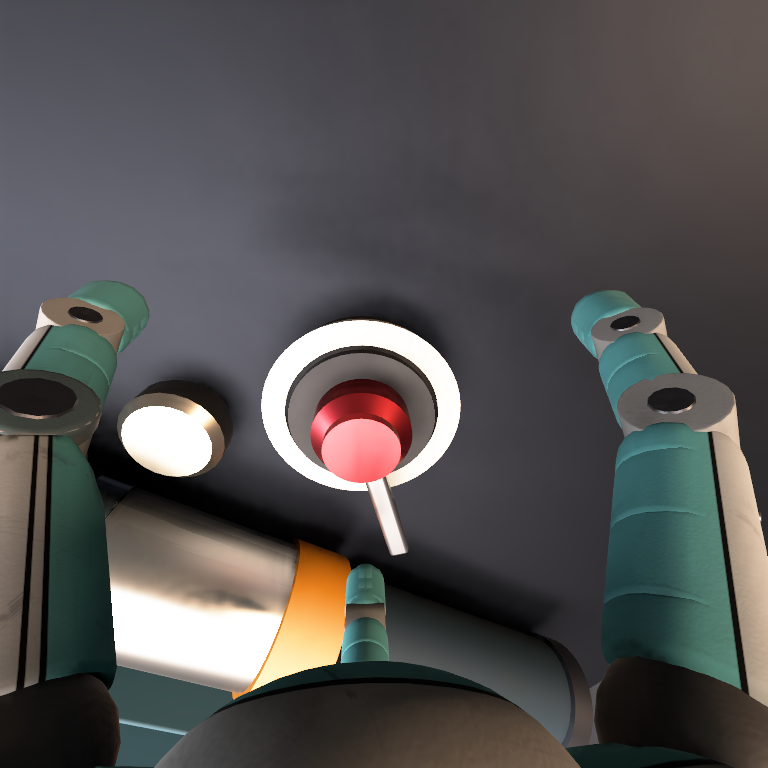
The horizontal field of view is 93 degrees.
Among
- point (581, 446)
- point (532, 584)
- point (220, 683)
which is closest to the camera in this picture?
point (220, 683)

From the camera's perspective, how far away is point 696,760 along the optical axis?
40 millimetres

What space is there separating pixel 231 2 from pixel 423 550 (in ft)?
1.28

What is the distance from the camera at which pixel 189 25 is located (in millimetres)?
169

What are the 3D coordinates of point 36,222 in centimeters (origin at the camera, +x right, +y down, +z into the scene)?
(-19.5, -9.1, 20.3)

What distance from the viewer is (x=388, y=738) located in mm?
23

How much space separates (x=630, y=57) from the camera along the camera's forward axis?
0.18 meters

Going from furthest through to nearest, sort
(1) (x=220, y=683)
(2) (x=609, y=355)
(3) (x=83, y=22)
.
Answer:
(1) (x=220, y=683)
(3) (x=83, y=22)
(2) (x=609, y=355)

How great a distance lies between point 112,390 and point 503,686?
38.2 cm

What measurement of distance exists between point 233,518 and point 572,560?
0.32 meters

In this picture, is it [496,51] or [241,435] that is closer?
[496,51]

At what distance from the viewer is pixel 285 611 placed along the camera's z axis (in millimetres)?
243

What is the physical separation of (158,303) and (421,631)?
1.014ft

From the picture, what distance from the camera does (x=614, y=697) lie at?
0.167 ft

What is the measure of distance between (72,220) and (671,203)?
1.132 feet

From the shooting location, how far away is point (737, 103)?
7.55 inches

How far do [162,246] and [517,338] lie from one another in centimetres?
22.9

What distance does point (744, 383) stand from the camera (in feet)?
0.89

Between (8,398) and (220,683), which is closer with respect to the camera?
(8,398)

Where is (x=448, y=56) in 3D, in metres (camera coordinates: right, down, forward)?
(0.032, -0.161, 0.178)

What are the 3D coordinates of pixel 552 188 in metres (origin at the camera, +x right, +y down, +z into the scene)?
(0.096, -0.112, 0.206)

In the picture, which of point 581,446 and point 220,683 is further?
point 581,446

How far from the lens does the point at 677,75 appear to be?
0.608 ft
